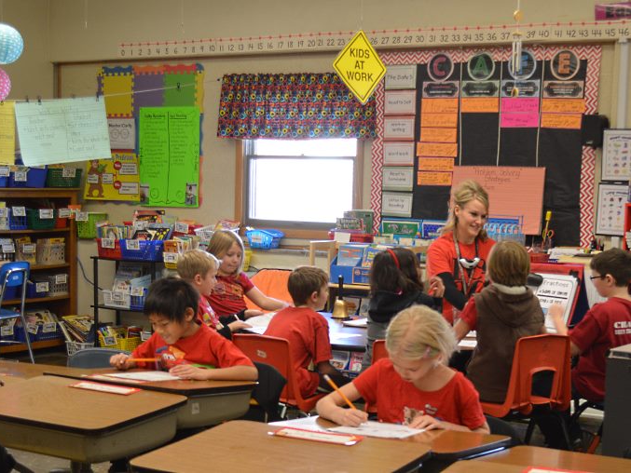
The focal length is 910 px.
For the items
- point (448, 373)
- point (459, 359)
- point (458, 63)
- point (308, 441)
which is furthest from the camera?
point (458, 63)

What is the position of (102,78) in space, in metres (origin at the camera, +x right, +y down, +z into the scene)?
(-2.05, -1.52, 8.66)

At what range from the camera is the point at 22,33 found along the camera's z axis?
28.3ft

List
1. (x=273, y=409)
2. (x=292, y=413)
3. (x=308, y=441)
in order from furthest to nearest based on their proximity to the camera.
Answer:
(x=292, y=413) > (x=273, y=409) > (x=308, y=441)

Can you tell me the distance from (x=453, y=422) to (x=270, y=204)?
537cm

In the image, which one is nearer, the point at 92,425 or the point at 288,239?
the point at 92,425

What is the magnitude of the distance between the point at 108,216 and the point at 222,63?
1885 mm

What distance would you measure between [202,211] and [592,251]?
3.45 metres

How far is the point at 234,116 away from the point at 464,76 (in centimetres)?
205

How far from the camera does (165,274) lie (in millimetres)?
8019

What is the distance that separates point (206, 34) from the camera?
26.7 ft

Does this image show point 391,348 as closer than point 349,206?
Yes

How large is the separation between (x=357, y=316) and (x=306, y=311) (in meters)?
1.46

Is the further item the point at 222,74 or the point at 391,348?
the point at 222,74

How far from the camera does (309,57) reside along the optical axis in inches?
306

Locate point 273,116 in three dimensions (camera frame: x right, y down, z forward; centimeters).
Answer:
(-36, -103, 785)

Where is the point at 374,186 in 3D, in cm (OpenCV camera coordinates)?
(48, -41, 759)

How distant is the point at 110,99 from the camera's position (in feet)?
28.2

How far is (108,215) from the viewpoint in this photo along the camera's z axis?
872 cm

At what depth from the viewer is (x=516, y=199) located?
23.2 feet

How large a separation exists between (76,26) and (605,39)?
16.0 feet

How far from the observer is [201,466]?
7.29 feet

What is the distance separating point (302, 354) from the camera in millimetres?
4399
